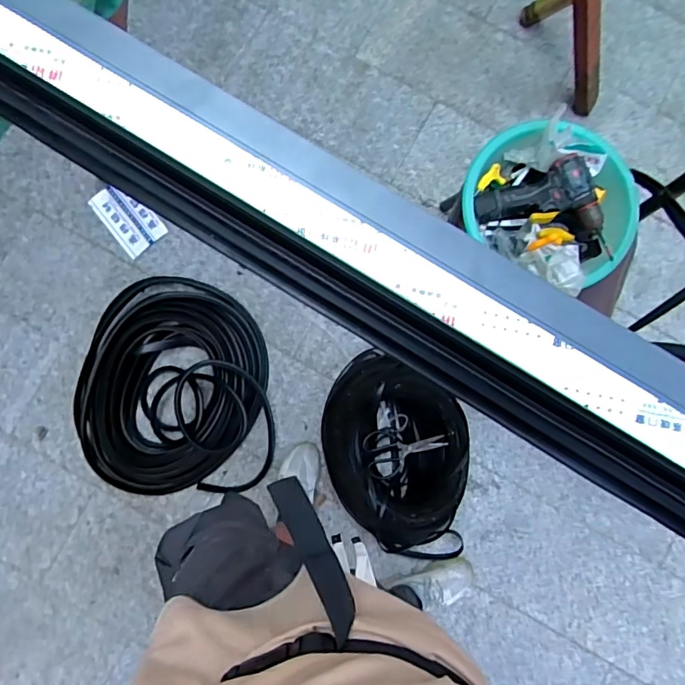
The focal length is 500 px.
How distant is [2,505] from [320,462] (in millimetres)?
875

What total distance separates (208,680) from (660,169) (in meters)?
1.791

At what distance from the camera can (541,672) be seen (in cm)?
138.5

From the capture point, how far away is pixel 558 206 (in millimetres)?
905

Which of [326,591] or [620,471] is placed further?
[326,591]

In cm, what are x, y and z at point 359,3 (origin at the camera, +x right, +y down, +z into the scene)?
(5.4, -107.0, 158.8)

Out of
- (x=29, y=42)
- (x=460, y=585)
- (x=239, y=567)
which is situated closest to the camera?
(x=29, y=42)

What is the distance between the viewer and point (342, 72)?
1546 mm

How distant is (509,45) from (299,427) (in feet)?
4.413

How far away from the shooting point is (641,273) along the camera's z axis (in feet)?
4.891

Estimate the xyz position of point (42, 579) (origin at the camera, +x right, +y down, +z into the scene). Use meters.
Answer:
(-0.809, 0.639, 1.355)

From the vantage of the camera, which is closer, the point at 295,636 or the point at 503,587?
the point at 295,636

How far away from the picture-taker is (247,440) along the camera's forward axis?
4.629ft

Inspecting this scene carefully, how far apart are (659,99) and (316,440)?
145.7cm

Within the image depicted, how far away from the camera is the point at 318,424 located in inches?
55.34

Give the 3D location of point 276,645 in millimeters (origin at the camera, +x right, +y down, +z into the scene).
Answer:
(-51, 237, 394)

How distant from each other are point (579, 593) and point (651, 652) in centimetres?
26.4

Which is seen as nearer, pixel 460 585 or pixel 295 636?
pixel 295 636

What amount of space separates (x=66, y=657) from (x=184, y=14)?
6.168 feet

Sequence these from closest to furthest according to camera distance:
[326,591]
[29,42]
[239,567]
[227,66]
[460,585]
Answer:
[29,42] → [326,591] → [239,567] → [460,585] → [227,66]

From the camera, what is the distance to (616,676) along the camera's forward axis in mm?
1390

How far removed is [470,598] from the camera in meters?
1.388

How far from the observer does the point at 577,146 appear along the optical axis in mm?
950
